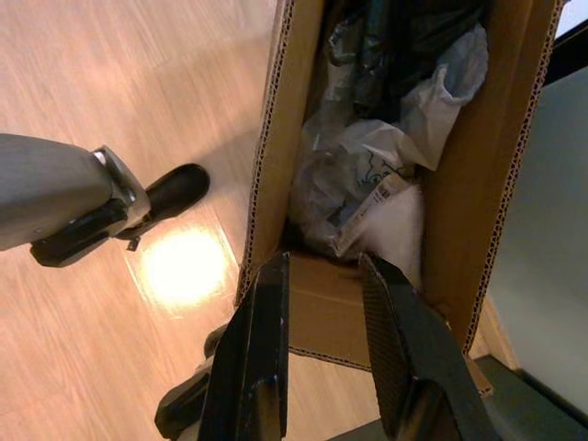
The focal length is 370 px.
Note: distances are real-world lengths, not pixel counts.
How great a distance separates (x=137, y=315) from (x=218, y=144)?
1.061 feet

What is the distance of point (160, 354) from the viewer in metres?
0.640

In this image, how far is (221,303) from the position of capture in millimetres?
631

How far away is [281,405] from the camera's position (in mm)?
67

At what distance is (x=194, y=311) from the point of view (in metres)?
0.634

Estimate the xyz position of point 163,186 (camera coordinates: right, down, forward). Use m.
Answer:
(-0.207, -0.048, 0.578)

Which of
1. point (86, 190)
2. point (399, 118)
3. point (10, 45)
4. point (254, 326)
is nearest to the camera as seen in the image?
point (254, 326)

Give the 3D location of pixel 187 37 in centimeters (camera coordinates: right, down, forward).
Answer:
(-17.6, -29.4, 60.3)

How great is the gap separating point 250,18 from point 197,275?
1.422 feet

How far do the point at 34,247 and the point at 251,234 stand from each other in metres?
0.195

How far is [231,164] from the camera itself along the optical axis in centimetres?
61.6

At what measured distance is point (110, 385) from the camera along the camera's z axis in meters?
0.644

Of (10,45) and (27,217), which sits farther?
(10,45)

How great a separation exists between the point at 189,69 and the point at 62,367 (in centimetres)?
55.5

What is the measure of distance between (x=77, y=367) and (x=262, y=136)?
63.6cm

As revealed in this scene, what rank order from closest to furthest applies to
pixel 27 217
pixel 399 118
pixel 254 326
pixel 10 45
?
pixel 254 326 → pixel 27 217 → pixel 399 118 → pixel 10 45

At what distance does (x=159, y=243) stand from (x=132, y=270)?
0.216 ft

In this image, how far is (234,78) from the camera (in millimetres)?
605

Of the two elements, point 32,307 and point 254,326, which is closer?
point 254,326

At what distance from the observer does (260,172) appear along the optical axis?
222 millimetres

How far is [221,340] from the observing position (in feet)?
0.238

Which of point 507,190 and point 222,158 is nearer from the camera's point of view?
point 507,190

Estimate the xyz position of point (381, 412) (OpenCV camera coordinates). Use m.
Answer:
(0.018, 0.041, 0.078)
